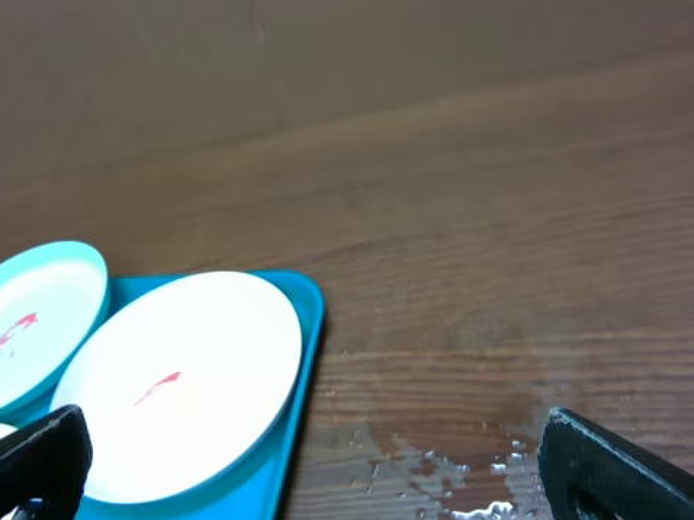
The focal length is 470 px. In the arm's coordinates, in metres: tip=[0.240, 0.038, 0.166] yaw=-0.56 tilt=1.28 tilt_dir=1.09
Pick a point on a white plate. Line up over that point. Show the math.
White plate: pixel (179, 384)
Going straight down, the gripper lands: below the image
Gap right in the image ≈ -0.145 m
Gap up in the image ≈ 0.145 m
Image right, in the arm's axes = (cos(yaw), sin(yaw)) = (cos(-0.56), sin(-0.56)) = (0.847, -0.531)
Image up, in the arm's axes = (-sin(yaw), cos(yaw)) = (0.531, 0.847)
Move = gap right × image right + gap up × image up = -0.145 × (0.847, -0.531) + 0.145 × (0.531, 0.847) = (-0.046, 0.200) m
Goal = tip + move = (0.240, 0.038) + (-0.046, 0.200) = (0.194, 0.238) m
Distance to move = √((-0.046)² + 0.200²) = 0.205 m
Lined up to begin with (within 0.02 m)? 0.205 ≥ 0.02, so no
